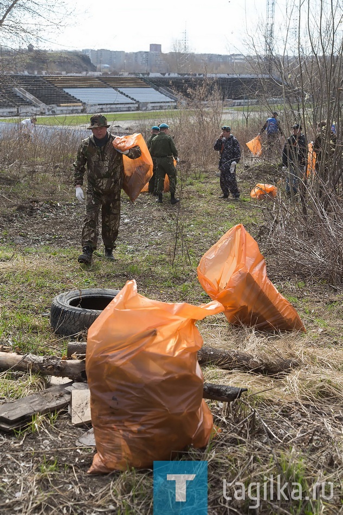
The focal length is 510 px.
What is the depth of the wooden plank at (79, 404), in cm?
295.7
